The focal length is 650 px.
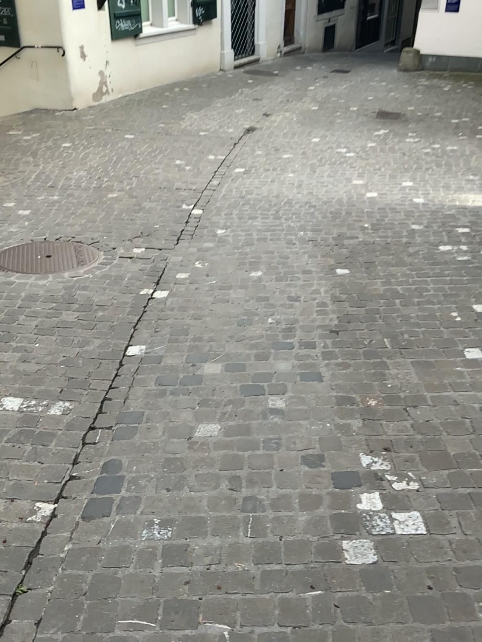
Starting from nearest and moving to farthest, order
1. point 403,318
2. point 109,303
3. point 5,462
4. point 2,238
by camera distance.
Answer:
point 5,462 → point 403,318 → point 109,303 → point 2,238

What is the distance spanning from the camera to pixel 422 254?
4546 mm

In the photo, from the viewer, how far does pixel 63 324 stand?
358 cm

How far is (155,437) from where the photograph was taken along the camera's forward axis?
2.63 meters

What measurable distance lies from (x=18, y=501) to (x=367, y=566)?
46.0 inches

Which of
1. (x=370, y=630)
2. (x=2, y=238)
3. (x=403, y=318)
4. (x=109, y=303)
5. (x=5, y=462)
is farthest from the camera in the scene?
(x=2, y=238)

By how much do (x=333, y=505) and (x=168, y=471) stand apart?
616mm

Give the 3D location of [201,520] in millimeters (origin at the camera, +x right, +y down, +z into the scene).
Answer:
(-128, 649, 2163)

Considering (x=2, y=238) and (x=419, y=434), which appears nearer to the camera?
(x=419, y=434)

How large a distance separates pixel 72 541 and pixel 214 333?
1.61m

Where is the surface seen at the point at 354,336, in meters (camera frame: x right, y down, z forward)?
(0.59, 0.08, 3.41)

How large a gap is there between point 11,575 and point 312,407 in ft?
4.40

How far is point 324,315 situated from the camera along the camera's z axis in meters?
3.66

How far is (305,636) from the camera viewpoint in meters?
1.74

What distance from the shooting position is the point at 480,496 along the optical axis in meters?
2.23

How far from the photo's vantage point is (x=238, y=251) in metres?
4.73

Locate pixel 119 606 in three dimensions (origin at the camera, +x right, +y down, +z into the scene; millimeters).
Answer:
(-337, 788, 1852)

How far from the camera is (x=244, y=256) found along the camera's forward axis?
460 centimetres

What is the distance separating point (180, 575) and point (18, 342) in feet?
5.99

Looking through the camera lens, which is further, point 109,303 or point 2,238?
point 2,238

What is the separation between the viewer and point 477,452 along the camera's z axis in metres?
2.44

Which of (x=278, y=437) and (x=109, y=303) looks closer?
(x=278, y=437)

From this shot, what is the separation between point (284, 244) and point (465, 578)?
10.5 ft
